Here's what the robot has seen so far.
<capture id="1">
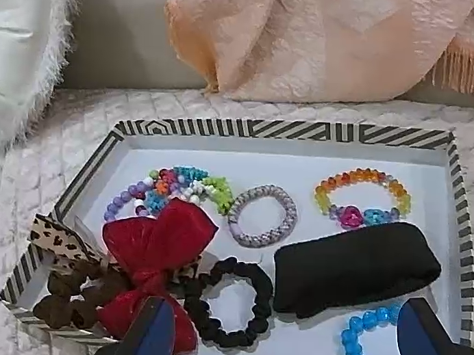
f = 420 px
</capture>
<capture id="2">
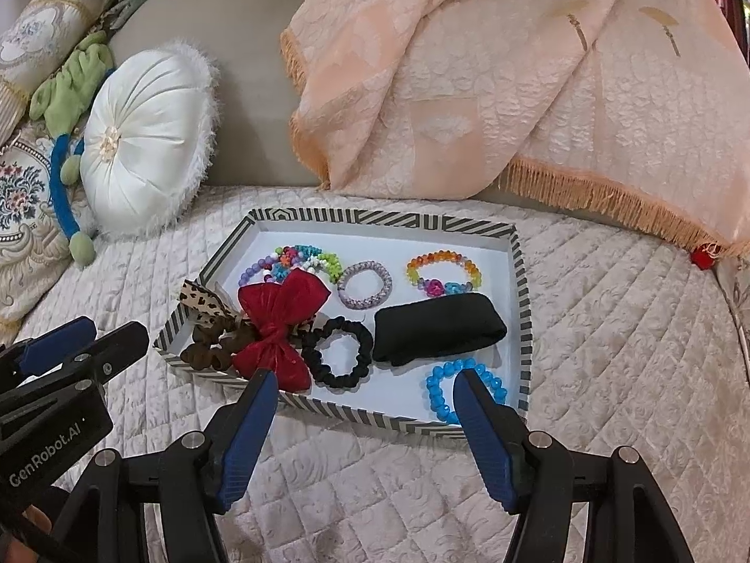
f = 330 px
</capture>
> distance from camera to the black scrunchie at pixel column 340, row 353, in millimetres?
283
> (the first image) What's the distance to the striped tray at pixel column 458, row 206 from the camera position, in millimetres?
295
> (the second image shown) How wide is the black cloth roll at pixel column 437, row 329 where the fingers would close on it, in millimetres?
50
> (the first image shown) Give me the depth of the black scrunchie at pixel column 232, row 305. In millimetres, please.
287
